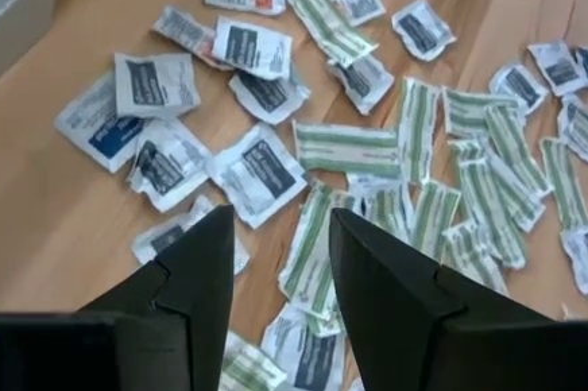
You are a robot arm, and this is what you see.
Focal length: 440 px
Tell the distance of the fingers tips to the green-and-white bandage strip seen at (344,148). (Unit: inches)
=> 8.5
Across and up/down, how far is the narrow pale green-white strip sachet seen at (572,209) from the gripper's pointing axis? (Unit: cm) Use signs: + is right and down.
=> (26.7, 11.1)
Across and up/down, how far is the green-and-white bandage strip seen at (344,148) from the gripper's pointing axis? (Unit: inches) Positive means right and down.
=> (2.3, 1.8)
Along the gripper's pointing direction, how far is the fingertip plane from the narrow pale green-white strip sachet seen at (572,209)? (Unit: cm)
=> 23.7
